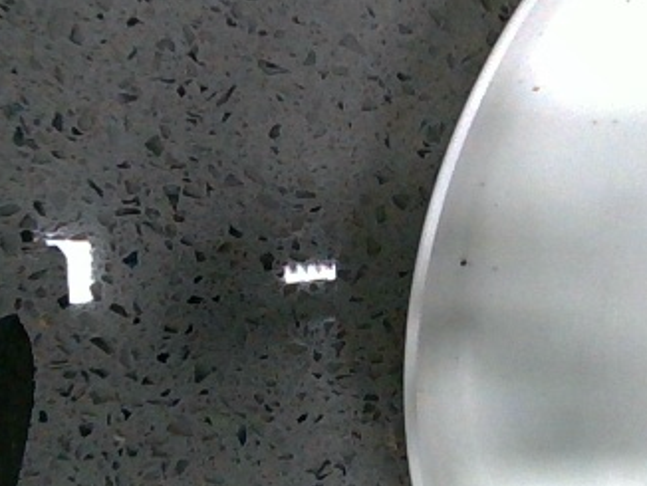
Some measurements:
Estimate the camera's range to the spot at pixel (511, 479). 133 mm
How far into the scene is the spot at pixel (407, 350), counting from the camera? 109 mm
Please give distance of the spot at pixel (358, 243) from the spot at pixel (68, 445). 54 mm
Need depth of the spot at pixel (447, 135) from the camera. 126 mm
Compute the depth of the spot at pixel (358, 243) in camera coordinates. 125 mm
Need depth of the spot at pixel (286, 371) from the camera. 126 mm
